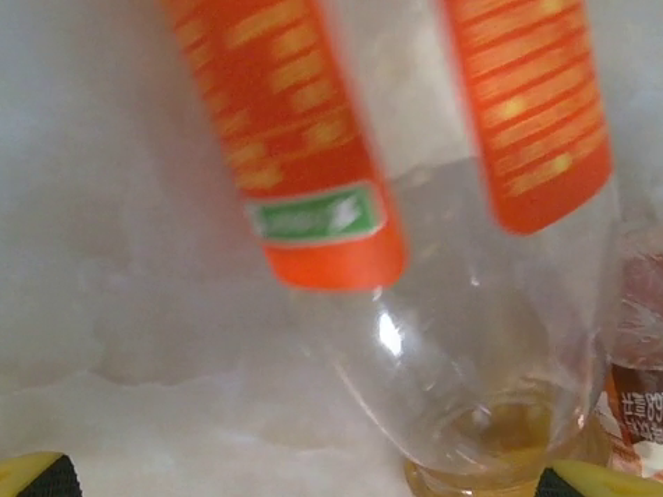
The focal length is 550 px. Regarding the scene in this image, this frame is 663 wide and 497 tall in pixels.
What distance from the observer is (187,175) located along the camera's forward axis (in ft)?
0.37

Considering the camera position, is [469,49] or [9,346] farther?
[9,346]

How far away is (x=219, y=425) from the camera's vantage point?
113 mm

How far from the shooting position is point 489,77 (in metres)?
0.07

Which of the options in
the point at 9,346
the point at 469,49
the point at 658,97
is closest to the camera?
the point at 469,49

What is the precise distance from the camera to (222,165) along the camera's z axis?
115 mm

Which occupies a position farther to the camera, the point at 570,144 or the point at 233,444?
the point at 233,444

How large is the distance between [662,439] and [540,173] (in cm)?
6.4

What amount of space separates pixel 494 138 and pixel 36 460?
8.3 centimetres

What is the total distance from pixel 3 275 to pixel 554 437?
11.2 centimetres

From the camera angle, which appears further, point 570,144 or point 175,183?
point 175,183

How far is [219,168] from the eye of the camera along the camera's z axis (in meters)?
0.11

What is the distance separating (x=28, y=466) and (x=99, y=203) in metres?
0.05

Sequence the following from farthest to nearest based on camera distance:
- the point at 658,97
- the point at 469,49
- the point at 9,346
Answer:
1. the point at 658,97
2. the point at 9,346
3. the point at 469,49

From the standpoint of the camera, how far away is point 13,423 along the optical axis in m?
0.10

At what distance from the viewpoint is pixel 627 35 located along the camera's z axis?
0.16 meters

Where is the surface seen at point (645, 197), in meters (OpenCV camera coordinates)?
(0.090, -0.014, 0.162)

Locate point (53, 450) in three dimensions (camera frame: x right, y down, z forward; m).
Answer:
(-0.053, 0.039, 0.100)

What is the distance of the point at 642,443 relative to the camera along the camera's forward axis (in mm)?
106

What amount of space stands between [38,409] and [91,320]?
0.064 ft

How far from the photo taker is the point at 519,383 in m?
0.11

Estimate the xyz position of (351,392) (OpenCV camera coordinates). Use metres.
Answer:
(0.004, 0.033, 0.124)
